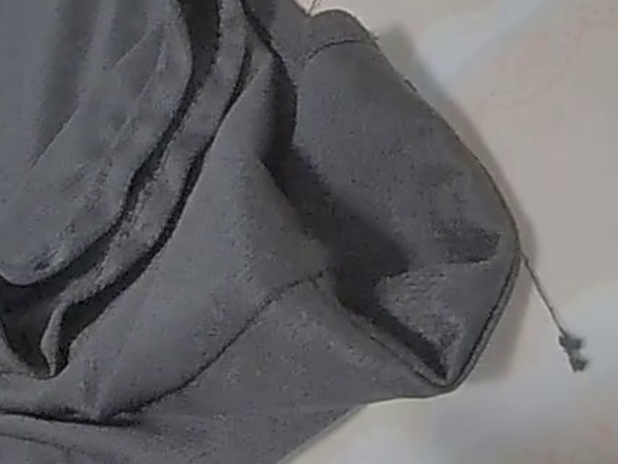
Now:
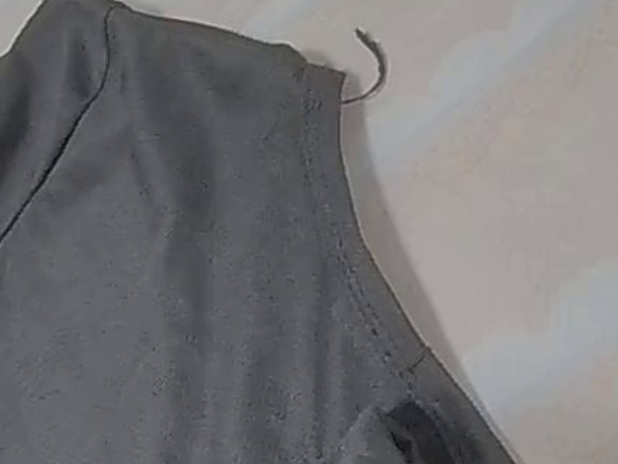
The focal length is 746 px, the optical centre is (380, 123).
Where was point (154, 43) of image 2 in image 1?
out of view
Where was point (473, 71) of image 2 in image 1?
out of view
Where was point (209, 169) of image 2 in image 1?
out of view
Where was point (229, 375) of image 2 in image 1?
[108, 2]
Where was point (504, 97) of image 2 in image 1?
out of view
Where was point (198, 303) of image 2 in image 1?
out of view
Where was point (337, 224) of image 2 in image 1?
out of view
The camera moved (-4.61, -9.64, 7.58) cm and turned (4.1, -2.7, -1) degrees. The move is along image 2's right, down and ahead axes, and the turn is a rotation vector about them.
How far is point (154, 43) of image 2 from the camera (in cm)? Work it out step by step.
In image 1: out of view, so can't triangulate
Estimated depth: about 27.1 cm
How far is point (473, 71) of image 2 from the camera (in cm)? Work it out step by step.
In image 1: out of view, so can't triangulate
Estimated depth: about 20.3 cm
